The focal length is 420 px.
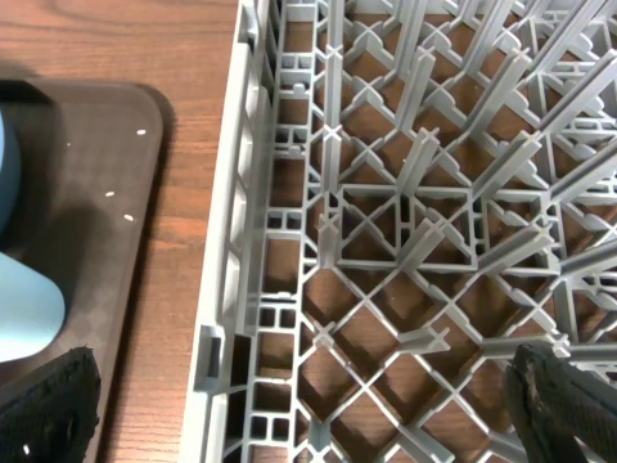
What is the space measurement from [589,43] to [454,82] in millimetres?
104

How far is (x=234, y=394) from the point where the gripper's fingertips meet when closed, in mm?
178

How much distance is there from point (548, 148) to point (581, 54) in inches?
3.57

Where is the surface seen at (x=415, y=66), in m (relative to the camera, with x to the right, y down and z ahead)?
(0.063, -0.097, 0.246)

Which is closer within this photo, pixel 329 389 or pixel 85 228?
pixel 329 389

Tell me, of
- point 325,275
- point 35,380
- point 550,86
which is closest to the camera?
point 35,380

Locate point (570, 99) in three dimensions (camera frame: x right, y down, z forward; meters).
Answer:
(0.170, -0.086, 0.275)

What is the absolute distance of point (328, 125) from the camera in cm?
29.9

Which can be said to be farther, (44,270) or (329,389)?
(44,270)

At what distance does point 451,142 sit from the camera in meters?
0.315

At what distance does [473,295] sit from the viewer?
28.2cm

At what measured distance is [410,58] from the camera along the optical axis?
0.314m

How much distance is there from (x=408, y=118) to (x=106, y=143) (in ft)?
0.773

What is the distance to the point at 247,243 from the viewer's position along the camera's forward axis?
0.811 ft

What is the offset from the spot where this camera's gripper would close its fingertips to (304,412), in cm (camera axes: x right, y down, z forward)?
(0.0, 7.6, 16.0)

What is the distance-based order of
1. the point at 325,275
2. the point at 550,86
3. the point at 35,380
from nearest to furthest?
the point at 35,380
the point at 325,275
the point at 550,86

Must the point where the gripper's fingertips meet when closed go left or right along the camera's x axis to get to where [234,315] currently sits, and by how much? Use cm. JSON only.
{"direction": "left", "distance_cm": 3.7}

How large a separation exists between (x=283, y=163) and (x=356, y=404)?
175 millimetres

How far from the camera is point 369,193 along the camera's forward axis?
0.296 metres

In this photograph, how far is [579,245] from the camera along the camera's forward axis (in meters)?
0.288

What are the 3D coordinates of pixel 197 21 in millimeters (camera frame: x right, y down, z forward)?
(-99, -188, 366)

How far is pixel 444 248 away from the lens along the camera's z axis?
0.942 feet

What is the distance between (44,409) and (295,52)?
12.77 inches

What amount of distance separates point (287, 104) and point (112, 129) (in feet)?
0.472

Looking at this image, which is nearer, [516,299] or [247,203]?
[247,203]

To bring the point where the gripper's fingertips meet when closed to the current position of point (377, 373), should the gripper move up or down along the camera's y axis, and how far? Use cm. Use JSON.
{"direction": "down", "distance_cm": 5.2}

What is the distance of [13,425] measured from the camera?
2.51 inches
